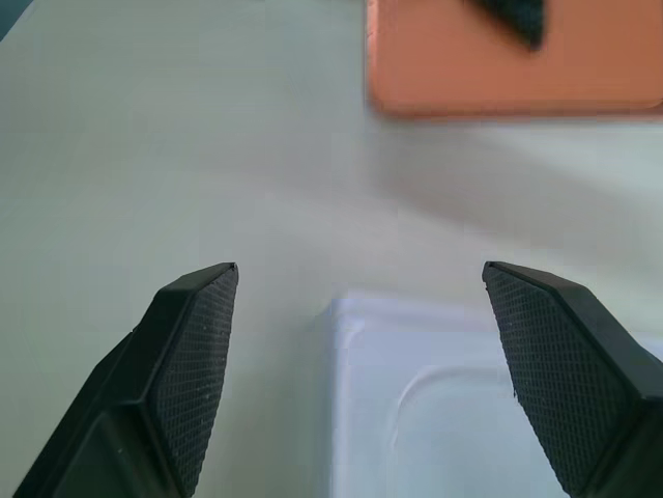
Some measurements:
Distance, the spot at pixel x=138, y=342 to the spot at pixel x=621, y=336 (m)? The segment joining the spot at pixel x=138, y=342 and the spot at pixel x=621, y=336 has a length of 0.08 m.
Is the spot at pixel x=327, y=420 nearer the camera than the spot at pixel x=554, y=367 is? No.
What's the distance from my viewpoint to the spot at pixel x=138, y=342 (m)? As far as I can tell, the spot at pixel x=138, y=342 is 0.06 m from the camera.
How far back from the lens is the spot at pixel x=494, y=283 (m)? The range from the camera to the spot at pixel x=494, y=283 is 0.10 m.
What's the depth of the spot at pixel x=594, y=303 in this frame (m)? The z-distance from the camera to the spot at pixel x=594, y=303 is 0.07 m.
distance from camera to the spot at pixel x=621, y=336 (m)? Relative to the camera, the spot at pixel x=621, y=336 sits at a depth of 0.06 m.
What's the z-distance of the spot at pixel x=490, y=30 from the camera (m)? The spot at pixel x=490, y=30 lies at roughly 0.17 m from the camera.
